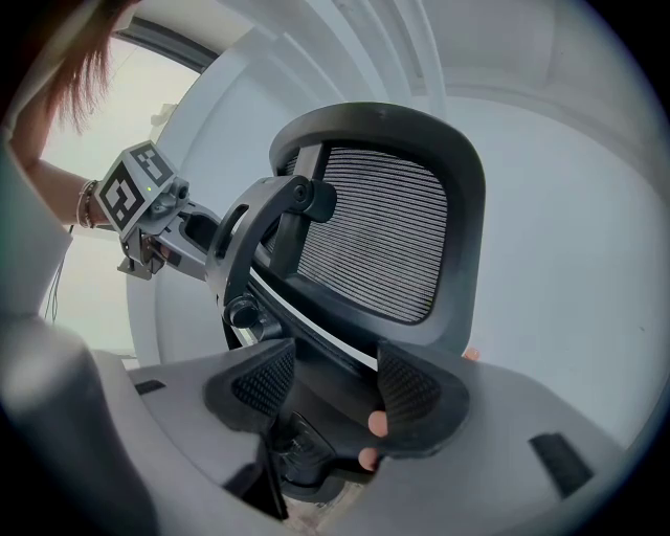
Operator: What distance is the backrest at column 382, row 246 from the camera at (inches)? A rough figure will do. Format: JSON
Robot: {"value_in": 4}
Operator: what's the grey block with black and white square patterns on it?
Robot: it's a mount carrying printed tracking markers, on what looks like another gripper.
Operator: For point column 309, row 128 and point column 463, row 192, which is farther from the camera? Format: JSON
Robot: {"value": "point column 309, row 128"}
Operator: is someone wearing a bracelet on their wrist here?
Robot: yes, on the left
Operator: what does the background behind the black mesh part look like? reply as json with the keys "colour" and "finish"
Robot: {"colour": "white", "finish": "smooth"}
